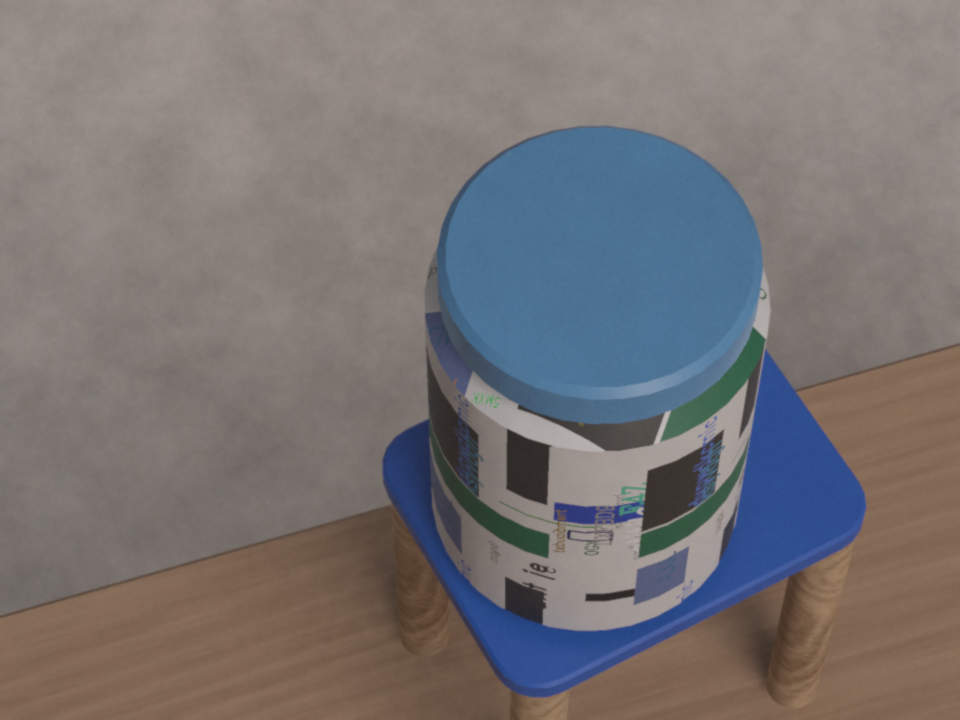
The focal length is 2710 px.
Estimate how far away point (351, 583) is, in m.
0.837
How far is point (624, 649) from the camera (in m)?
0.701
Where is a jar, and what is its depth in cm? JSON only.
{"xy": [592, 374], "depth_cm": 60.2}
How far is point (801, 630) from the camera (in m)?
0.769
